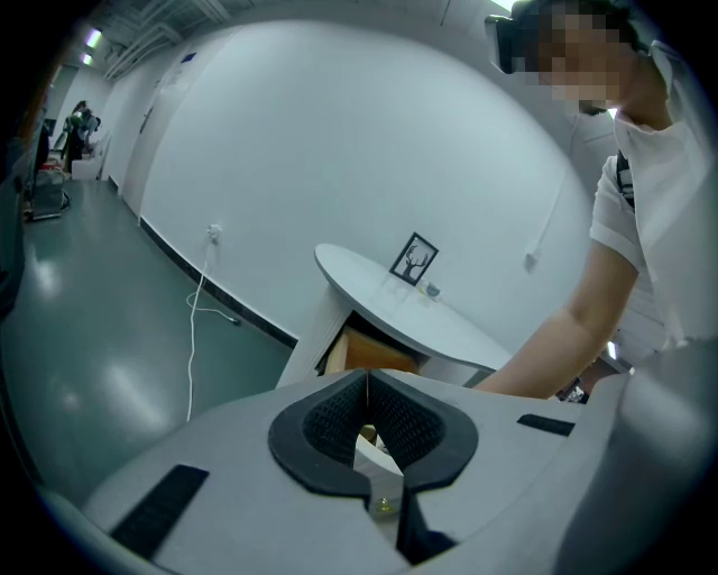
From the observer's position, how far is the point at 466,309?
86.4 cm

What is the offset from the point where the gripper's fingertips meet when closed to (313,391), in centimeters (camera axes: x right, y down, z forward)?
(-3.3, 0.0, -3.4)

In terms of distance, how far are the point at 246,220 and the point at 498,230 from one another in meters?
1.385

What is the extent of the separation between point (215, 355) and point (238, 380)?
17.5 centimetres

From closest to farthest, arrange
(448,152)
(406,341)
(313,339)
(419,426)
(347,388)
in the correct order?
(419,426)
(347,388)
(406,341)
(313,339)
(448,152)

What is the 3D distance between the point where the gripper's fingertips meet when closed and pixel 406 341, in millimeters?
158

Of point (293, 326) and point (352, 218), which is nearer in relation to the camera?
point (352, 218)

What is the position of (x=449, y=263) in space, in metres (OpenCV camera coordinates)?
(0.441, -0.119, 0.810)

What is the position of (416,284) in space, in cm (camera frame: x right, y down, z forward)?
(25.0, -0.9, 76.7)

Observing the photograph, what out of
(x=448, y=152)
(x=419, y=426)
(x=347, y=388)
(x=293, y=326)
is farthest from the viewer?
(x=293, y=326)

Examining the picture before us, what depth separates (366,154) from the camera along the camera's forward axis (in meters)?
0.696

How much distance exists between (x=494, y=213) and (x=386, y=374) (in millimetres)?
1024

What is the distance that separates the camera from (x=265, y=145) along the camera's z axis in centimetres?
69.3

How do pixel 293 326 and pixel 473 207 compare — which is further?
pixel 293 326

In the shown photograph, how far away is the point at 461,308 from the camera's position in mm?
864

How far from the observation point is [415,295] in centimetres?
60.7

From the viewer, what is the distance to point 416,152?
26.65 inches

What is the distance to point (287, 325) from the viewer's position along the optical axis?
3.124 ft

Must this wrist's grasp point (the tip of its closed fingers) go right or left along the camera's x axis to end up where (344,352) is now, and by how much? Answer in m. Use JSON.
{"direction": "left", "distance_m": 0.046}

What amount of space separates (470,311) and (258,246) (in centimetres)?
124.2

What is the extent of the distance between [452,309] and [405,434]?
90.9 centimetres

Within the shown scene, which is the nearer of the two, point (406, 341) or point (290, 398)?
point (290, 398)

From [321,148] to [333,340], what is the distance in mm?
881

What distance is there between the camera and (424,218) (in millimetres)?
761

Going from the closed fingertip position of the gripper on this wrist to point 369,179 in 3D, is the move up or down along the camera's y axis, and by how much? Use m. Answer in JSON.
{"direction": "up", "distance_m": 0.564}

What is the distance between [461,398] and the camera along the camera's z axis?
0.065 m

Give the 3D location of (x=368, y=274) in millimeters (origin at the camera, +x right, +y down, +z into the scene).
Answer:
(16, -34, 479)
